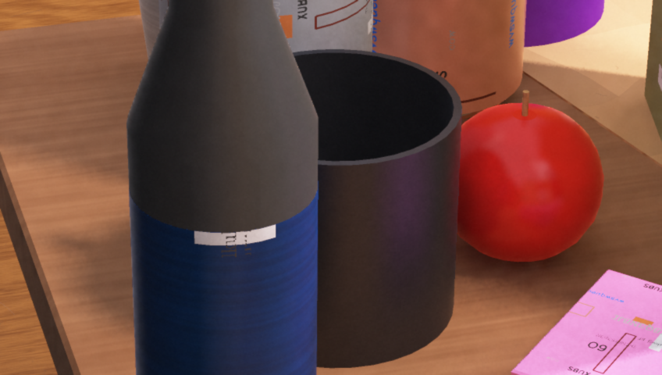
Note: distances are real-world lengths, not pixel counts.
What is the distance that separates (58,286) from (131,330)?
1.71 inches

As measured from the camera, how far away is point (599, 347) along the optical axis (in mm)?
813

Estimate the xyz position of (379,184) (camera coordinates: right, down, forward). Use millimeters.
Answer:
(17, -1, 813)

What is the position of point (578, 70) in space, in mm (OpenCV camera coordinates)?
(113, -54, 1059)

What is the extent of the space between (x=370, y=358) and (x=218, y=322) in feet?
0.447

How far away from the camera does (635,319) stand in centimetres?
82.9

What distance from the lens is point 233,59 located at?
69.1 cm

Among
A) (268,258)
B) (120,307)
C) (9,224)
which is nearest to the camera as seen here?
(268,258)

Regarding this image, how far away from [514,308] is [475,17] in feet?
0.521

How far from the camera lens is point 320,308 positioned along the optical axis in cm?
83.6

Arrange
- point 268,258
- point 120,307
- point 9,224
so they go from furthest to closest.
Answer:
point 9,224, point 120,307, point 268,258

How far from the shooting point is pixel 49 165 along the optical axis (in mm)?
980

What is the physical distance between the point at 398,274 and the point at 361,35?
137 millimetres

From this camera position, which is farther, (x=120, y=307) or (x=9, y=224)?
(x=9, y=224)

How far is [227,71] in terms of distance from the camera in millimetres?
691

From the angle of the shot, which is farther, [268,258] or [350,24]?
[350,24]

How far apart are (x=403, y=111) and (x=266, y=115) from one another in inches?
7.65

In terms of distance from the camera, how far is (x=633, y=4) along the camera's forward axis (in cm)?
112.2

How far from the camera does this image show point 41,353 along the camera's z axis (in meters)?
1.591

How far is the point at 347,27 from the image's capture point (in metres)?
0.924

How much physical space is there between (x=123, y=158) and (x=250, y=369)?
10.58 inches

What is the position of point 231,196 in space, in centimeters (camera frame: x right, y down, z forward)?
(-3.0, 0.3, 70.2)
